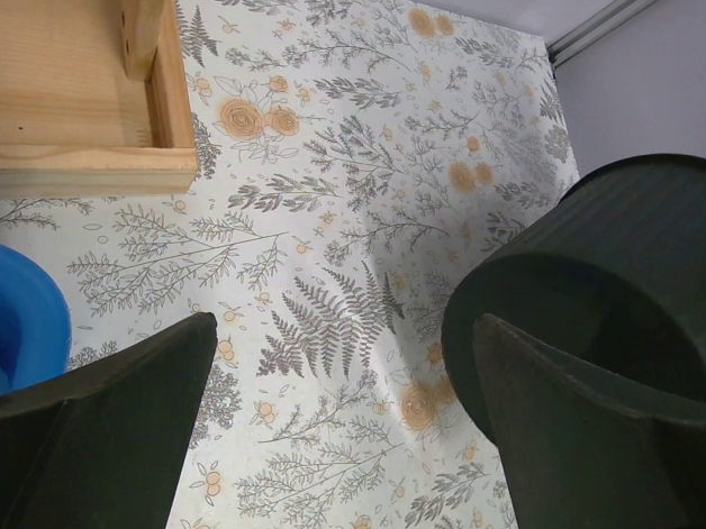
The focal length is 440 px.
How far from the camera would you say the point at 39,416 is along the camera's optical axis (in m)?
0.07

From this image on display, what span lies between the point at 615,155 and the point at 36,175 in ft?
2.43

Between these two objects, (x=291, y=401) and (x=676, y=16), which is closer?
(x=291, y=401)

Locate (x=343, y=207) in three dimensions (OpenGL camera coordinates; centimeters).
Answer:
(-0.9, 5.5, -42.6)

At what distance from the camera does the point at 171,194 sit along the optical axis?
1.136 ft

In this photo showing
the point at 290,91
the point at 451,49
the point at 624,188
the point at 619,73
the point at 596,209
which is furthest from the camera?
the point at 619,73

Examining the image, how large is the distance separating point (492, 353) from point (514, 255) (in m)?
0.14

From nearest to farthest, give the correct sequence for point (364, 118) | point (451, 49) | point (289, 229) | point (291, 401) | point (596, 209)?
point (596, 209) < point (291, 401) < point (289, 229) < point (364, 118) < point (451, 49)

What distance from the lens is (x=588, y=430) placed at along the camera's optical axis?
0.08m

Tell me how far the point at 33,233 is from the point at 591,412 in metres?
0.34

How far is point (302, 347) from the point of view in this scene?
1.229 ft

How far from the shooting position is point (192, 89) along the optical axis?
374mm

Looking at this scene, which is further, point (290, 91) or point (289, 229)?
point (290, 91)

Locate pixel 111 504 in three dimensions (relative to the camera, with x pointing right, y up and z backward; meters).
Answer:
(-0.049, -0.049, -0.087)

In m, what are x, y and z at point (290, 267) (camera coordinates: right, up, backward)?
(-0.055, -0.003, -0.385)

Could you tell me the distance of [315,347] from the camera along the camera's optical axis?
1.248ft

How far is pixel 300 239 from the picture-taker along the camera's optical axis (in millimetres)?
395

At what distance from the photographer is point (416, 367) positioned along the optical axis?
16.85 inches

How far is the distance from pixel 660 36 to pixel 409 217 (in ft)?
1.57

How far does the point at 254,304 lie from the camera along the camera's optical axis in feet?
1.19

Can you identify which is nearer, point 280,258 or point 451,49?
point 280,258

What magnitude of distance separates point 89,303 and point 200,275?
0.08 metres

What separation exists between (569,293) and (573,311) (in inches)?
0.40
